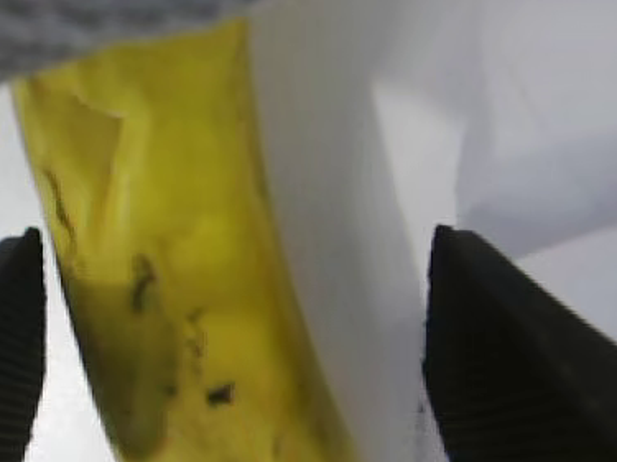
The lateral and vertical move bringing the gripper in line with the banana is 2 mm to the left and 11 mm down.
From the lens, the banana is about 113 mm away.
